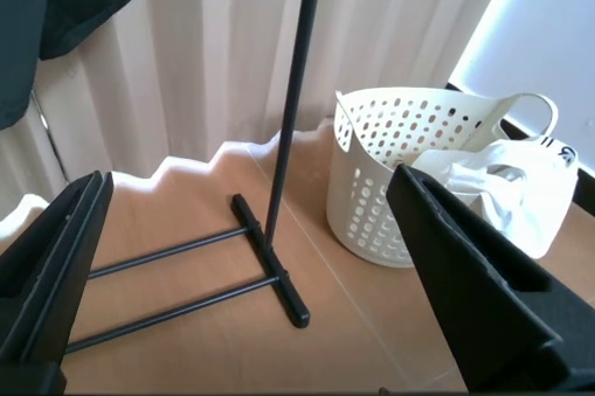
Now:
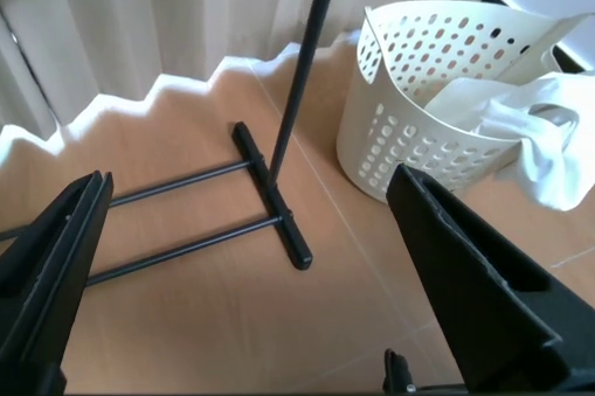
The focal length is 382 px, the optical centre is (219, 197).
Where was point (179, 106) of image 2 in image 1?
[183, 185]
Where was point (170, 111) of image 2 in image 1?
[175, 188]
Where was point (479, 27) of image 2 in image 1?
[437, 108]
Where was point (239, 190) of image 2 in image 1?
[237, 254]
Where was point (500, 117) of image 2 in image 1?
[462, 177]
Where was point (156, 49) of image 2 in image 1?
[164, 134]
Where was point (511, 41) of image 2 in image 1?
[466, 118]
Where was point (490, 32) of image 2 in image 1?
[447, 111]
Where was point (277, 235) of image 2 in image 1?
[275, 294]
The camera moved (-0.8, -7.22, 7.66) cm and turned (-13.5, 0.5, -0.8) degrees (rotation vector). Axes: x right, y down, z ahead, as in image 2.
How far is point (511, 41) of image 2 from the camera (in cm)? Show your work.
In image 1: (466, 118)
Lens distortion: small
Corrected for the turn = (466, 118) rotated by (13.5, -0.5, 0.8) degrees = (483, 22)
Disparity in x = 483 - 511 = -28 px
Pixels from centre = 483 - 219 = 264 px
Depth = (focal length × move right - pixels from centre × move ahead) / disparity = (382 × (-0.8) - 264 × 7.66) / (-28) = (-305.6 - 2022.24) / (-28) = -2327.84 / (-28) = 83.1 cm
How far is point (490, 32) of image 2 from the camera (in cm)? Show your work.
In image 1: (447, 111)
Lens distortion: small
Corrected for the turn = (447, 111) rotated by (13.5, -0.5, 0.8) degrees = (464, 14)
Disparity in x = 464 - 490 = -26 px
Pixels from centre = 464 - 219 = 245 px
Depth = (focal length × move right - pixels from centre × move ahead) / disparity = (382 × (-0.8) - 245 × 7.66) / (-26) = (-305.6 - 1876.7) / (-26) = -2182.3 / (-26) = 83.9 cm
